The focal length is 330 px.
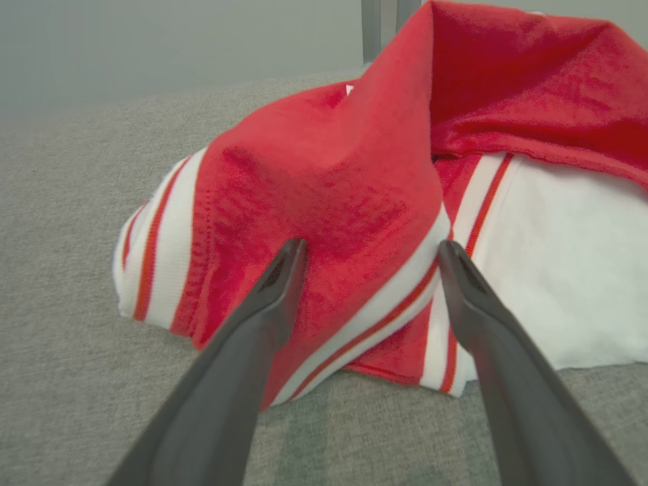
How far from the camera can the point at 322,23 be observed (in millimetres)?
509

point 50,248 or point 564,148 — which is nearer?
point 564,148

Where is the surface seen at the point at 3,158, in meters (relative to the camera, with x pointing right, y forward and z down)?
(-0.226, 0.245, -0.060)

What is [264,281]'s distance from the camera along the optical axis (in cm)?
8.9

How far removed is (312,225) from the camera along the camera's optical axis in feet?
0.34

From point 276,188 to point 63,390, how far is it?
114 millimetres

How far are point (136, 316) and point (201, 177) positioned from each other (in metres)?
0.05

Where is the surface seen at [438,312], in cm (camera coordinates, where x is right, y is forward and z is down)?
(4.1, 11.6, 2.5)

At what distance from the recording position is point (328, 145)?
10.5cm

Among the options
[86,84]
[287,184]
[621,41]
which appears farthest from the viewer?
[86,84]

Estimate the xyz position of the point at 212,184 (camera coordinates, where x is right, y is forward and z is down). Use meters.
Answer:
(-0.034, 0.104, -0.018)

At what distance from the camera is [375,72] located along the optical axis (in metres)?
0.11

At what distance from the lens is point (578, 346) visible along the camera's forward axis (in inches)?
4.25

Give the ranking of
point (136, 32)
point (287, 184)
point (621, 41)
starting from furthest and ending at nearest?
point (136, 32) → point (621, 41) → point (287, 184)

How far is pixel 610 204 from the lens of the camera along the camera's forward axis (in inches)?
4.79

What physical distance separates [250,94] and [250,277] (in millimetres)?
209

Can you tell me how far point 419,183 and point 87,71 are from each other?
0.63 m

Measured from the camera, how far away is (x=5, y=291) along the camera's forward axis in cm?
16.4

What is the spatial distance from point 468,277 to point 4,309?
19.6cm

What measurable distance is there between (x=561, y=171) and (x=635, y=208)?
3.2 cm

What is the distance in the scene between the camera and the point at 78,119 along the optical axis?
0.910 ft

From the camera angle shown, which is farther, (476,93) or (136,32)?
(136,32)

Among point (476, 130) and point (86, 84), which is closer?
point (476, 130)
